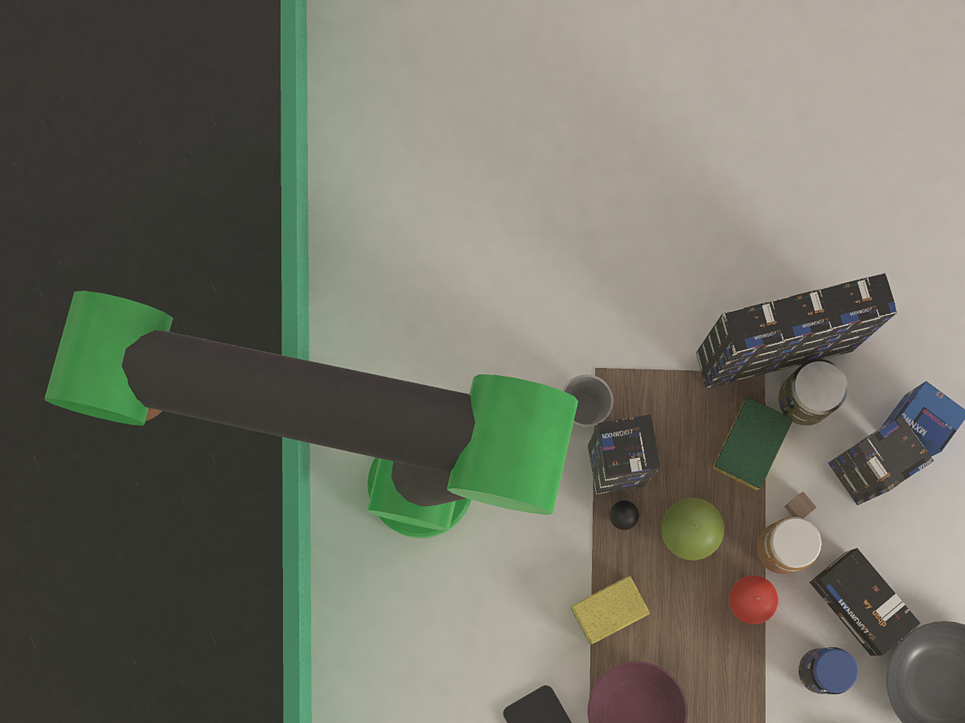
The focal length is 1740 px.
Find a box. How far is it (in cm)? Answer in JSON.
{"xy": [930, 416], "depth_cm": 226.6}
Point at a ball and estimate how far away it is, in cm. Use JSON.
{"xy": [624, 515], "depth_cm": 231.9}
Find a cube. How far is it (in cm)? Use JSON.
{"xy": [800, 506], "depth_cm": 233.5}
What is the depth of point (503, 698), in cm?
231.6
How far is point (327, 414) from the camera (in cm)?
175.2
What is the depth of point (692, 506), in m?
2.29
